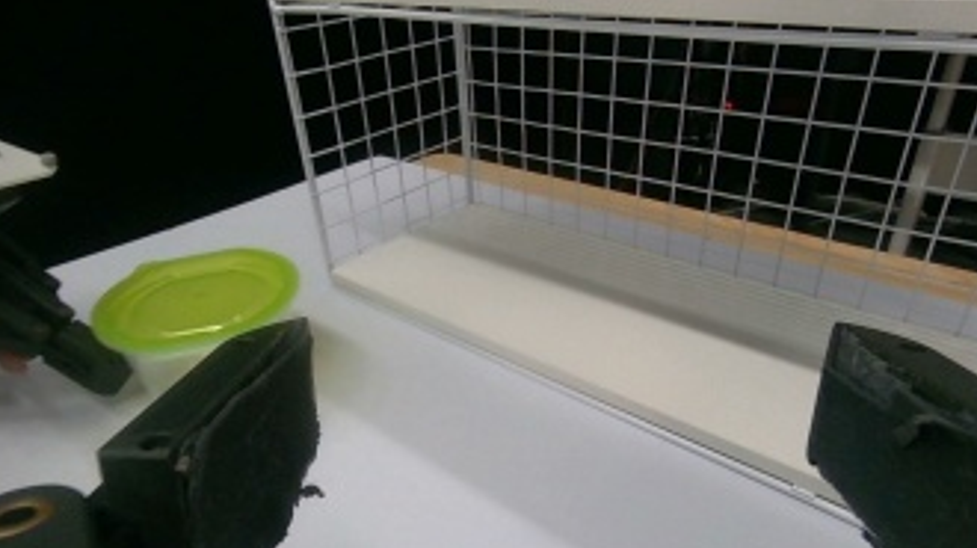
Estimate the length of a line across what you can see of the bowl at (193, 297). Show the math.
True span ~ 10.0 cm
Edge pixels: (118, 348), (275, 252)
Span in pixels = sqrt((275 - 118)**2 + (348 - 252)**2) = 184 px
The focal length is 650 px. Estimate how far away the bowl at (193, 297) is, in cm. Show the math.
Depth = focal length * true span / span in pixels = 650 * 10.0 / 184 = 35.3 cm
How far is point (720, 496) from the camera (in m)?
0.289
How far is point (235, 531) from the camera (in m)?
0.072
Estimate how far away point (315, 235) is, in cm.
55.6
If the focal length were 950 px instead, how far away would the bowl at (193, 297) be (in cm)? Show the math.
Depth = focal length * true span / span in pixels = 950 * 10.0 / 184 = 51.6 cm
